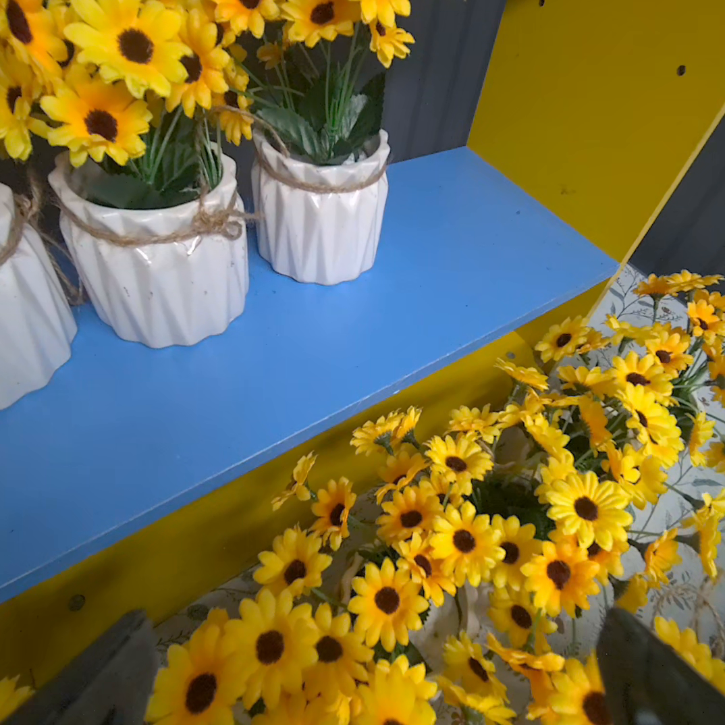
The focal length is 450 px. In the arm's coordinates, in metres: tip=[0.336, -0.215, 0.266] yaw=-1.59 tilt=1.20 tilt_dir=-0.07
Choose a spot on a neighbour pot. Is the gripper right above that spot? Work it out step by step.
Neighbour pot: pixel (169, 291)
Spot straight below the gripper: (333, 711)
Offset right in the image: about -0.098 m
Offset up in the image: about 0.160 m
Image right, in the arm's axes = (cos(yaw), sin(yaw)) = (cos(-1.59), sin(-1.59)) = (-0.019, -1.000)
Image up, in the arm's axes = (-sin(yaw), cos(yaw)) = (1.000, -0.019)
Move = offset right * image right + offset up * image up = -0.098 * (-0.019, -1.000) + 0.160 * (1.000, -0.019) = (0.162, 0.095) m
New position = tip + move = (0.336, -0.215) + (0.162, 0.095) = (0.498, -0.120) m
Length of the move = sqrt(0.162^2 + 0.095^2) = 0.188 m
Lined up (within 0.02 m)? 0.188 >= 0.02, so no
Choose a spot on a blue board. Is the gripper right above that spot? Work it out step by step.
Blue board: pixel (16, 490)
Spot straight below the gripper: (333, 711)
Offset right in the image: about -0.147 m
Offset up in the image: about 0.073 m
Image right, in the arm's axes = (cos(yaw), sin(yaw)) = (cos(-1.59), sin(-1.59)) = (-0.019, -1.000)
Image up, in the arm's axes = (-sin(yaw), cos(yaw)) = (1.000, -0.019)
Move = offset right * image right + offset up * image up = -0.147 * (-0.019, -1.000) + 0.073 * (1.000, -0.019) = (0.076, 0.146) m
New position = tip + move = (0.336, -0.215) + (0.076, 0.146) = (0.412, -0.069) m
Length of the move = sqrt(0.076^2 + 0.146^2) = 0.165 m
Lined up (within 0.02 m)? 0.165 >= 0.02, so no
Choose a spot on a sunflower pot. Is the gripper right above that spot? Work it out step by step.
Sunflower pot: pixel (317, 237)
Spot straight below the gripper: (333, 711)
Offset right in the image: about -0.027 m
Offset up in the image: about 0.223 m
Image right, in the arm's axes = (cos(yaw), sin(yaw)) = (cos(-1.59), sin(-1.59)) = (-0.019, -1.000)
Image up, in the arm's axes = (-sin(yaw), cos(yaw)) = (1.000, -0.019)
Move = offset right * image right + offset up * image up = -0.027 * (-0.019, -1.000) + 0.223 * (1.000, -0.019) = (0.224, 0.023) m
New position = tip + move = (0.336, -0.215) + (0.224, 0.023) = (0.560, -0.192) m
Length of the move = sqrt(0.224^2 + 0.023^2) = 0.225 m
Lined up (within 0.02 m)? 0.225 >= 0.02, so no
